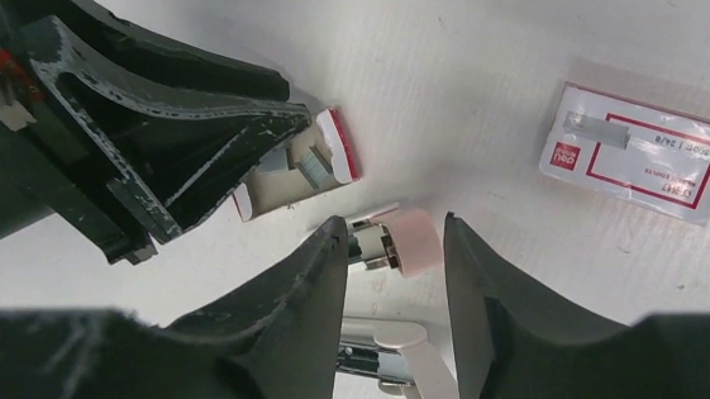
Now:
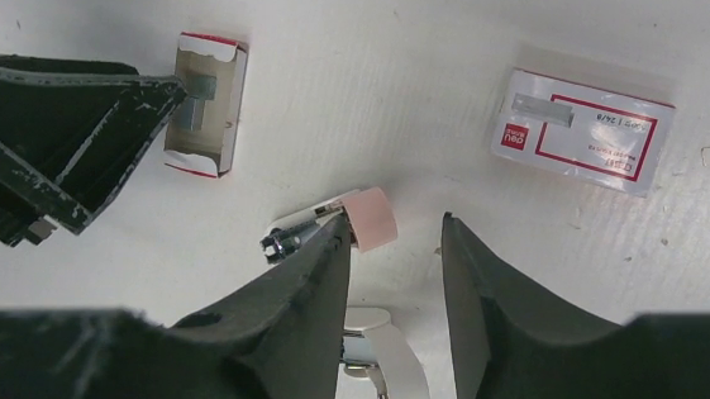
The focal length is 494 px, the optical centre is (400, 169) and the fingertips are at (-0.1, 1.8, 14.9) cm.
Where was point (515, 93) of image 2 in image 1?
[568, 110]
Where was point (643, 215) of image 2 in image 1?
[699, 243]
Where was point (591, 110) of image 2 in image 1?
[649, 132]
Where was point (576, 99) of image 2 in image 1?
[633, 119]
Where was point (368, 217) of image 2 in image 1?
[411, 238]
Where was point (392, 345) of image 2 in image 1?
[429, 362]
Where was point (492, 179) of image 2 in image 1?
[539, 198]
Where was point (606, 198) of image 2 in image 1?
[660, 223]
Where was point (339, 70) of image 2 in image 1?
[380, 79]
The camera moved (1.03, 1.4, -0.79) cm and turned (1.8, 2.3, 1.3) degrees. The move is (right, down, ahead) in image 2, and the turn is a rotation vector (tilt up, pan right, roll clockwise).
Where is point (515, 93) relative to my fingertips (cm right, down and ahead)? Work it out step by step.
Match in image 1: (568, 110)
Lens distortion: small
Without the rotation = (568, 110) rotated by (-1.8, -2.3, -1.3) degrees = (544, 123)
Parallax in y = 123 - 93 = 30 px
Pixels from centre = 123 - 169 = -46 px
Depth = (focal length * move down - pixels from centre * move ahead) / parallax = (494 * 1.4 - (-46) * (-0.79)) / 30 = (691.6 - 36.34) / 30 = 655.26 / 30 = 21.8 cm
Right of the camera = (x - centre x) * depth / focal length = (515 - 400) * 21.8 / 494 = 5.1 cm
Down from the camera = (y - centre y) * depth / focal length = (93 - 169) * 21.8 / 494 = -3.4 cm
Offset = (right, down, depth) - fingertips = (5.1, -3.4, 21.8) - (-0.1, 1.8, 14.9) = (5.2, -5.2, 6.9) cm
Would the fingertips close on that exact spot? no
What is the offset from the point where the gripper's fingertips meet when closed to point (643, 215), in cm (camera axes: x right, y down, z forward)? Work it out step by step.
Match in image 1: (699, 243)
Lens distortion: small
Without the rotation = (699, 243) rotated by (-1.8, -2.3, -1.3) degrees = (676, 251)
Parallax in y = 251 - 215 = 36 px
Pixels from centre = 251 - 169 = 82 px
Depth = (focal length * move down - pixels from centre * move ahead) / parallax = (494 * 1.4 - 82 * (-0.79)) / 36 = (691.6 - (-64.78)) / 36 = 756.38 / 36 = 21.0 cm
Right of the camera = (x - centre x) * depth / focal length = (643 - 400) * 21.0 / 494 = 10.3 cm
Down from the camera = (y - centre y) * depth / focal length = (215 - 169) * 21.0 / 494 = 2.0 cm
Offset = (right, down, depth) - fingertips = (10.3, 2.0, 21.0) - (-0.1, 1.8, 14.9) = (10.4, 0.2, 6.1) cm
Would the fingertips close on that exact spot? no
